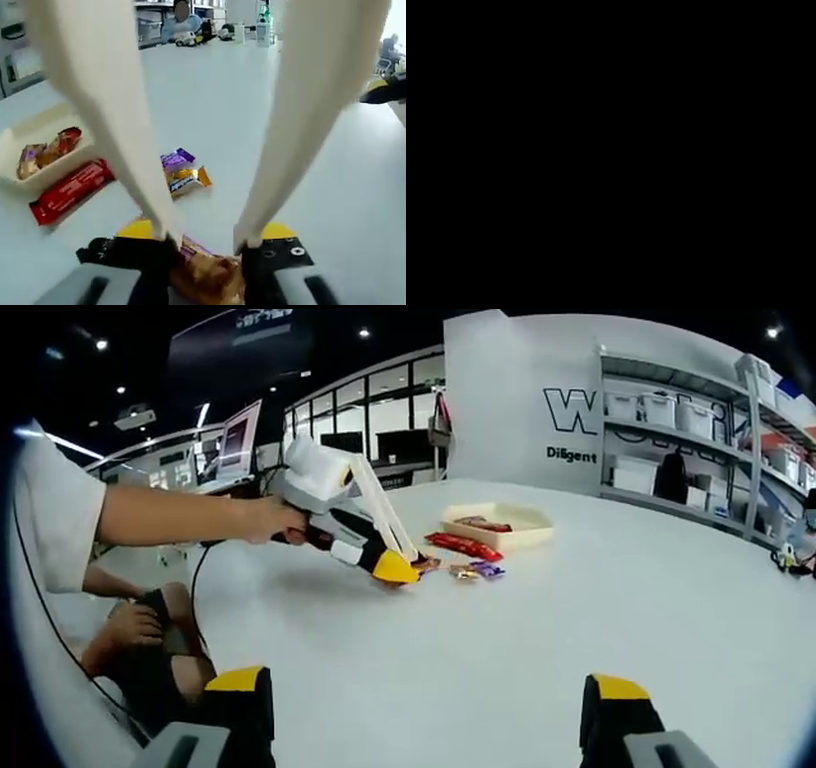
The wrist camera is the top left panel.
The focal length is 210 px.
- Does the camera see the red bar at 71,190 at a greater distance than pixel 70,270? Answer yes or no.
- Yes.
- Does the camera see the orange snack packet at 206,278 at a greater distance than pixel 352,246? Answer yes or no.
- No.
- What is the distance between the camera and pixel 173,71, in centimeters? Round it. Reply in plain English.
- Relative to the camera, pixel 173,71 sits at a depth of 54 centimeters.
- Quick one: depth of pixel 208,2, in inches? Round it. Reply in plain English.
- The camera is separated from pixel 208,2 by 131 inches.
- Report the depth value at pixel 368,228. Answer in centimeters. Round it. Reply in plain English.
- Along the camera's viewing axis, pixel 368,228 is 12 centimeters out.
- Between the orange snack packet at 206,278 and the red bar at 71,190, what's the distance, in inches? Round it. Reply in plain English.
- The red bar at 71,190 lies at a distance from the orange snack packet at 206,278 of about 5 inches.
